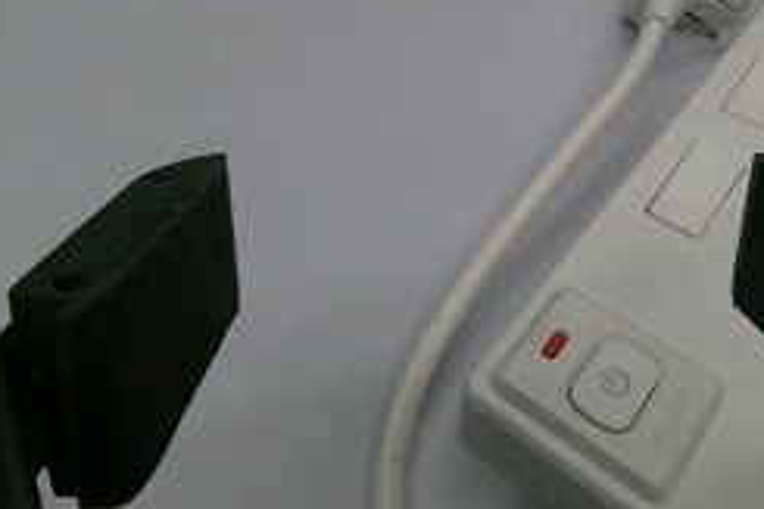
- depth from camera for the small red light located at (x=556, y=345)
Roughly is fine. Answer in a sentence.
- In camera coordinates, the small red light located at (x=556, y=345) has a depth of 5 inches.
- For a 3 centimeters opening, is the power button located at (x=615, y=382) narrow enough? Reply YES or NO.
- YES
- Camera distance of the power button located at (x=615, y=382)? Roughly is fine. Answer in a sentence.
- From the lens, the power button located at (x=615, y=382) is about 5 inches away.
